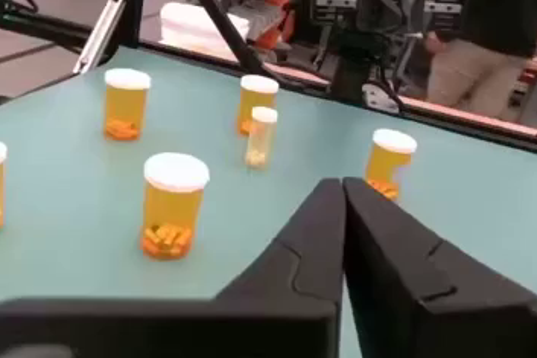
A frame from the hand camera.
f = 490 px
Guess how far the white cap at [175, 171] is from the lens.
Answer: 34.5 cm.
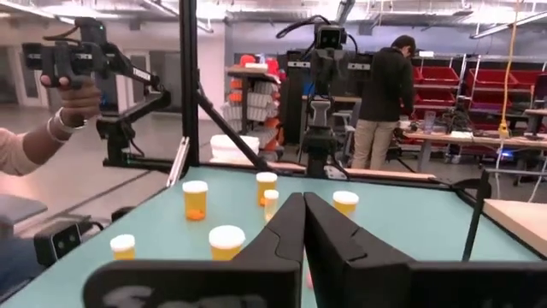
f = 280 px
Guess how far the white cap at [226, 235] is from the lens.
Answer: 35.5 cm.
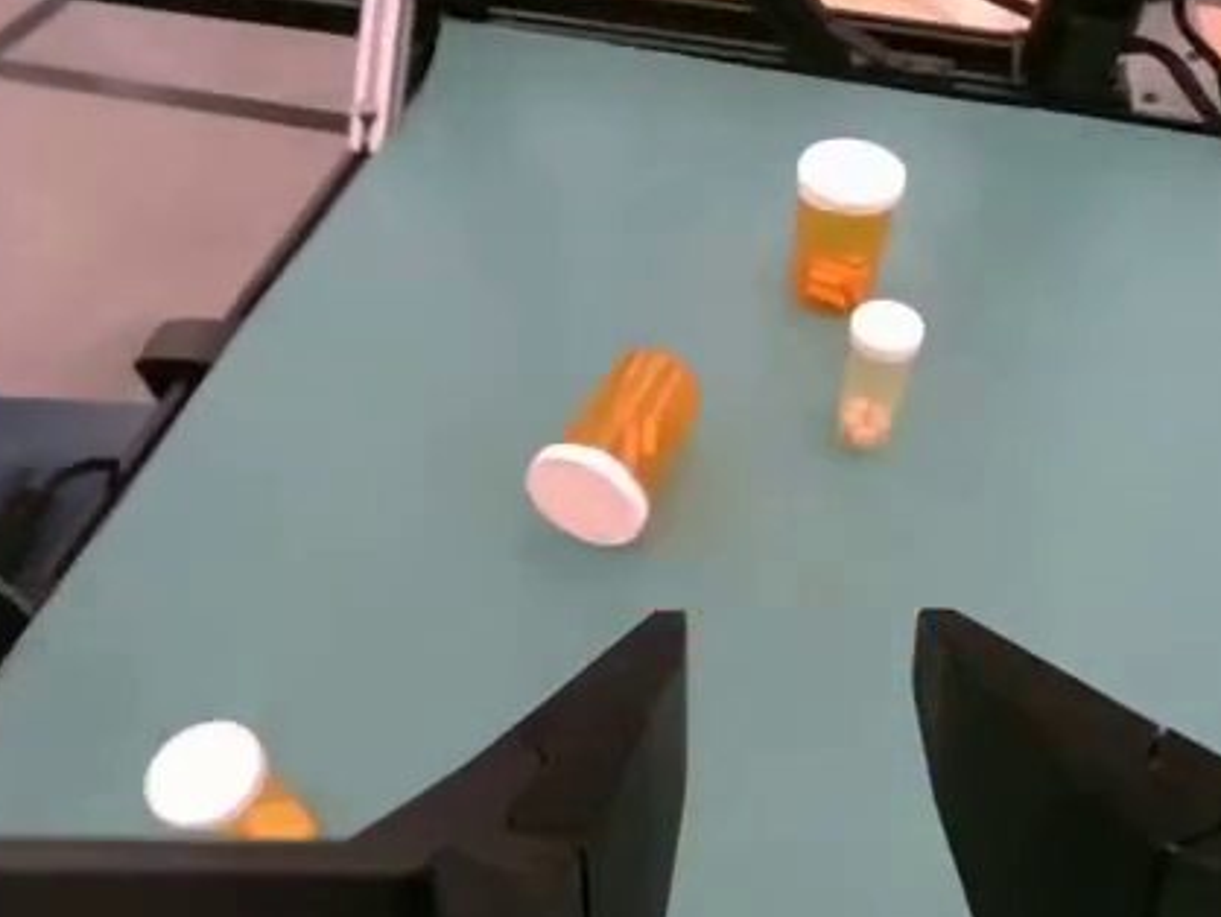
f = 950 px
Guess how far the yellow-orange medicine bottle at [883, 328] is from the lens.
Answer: 34.9 cm.
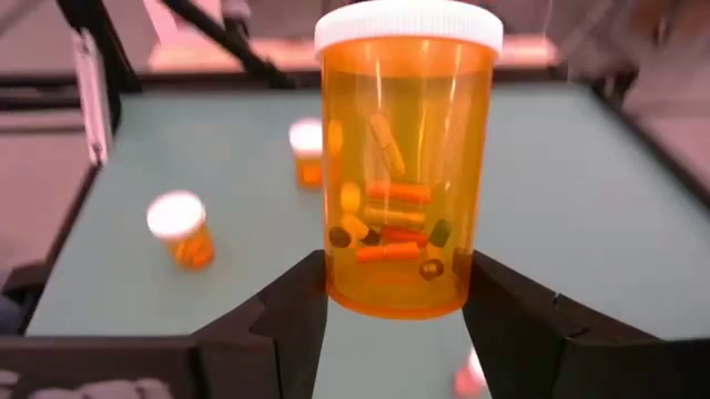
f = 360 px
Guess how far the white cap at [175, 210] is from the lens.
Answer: 30.9 cm.
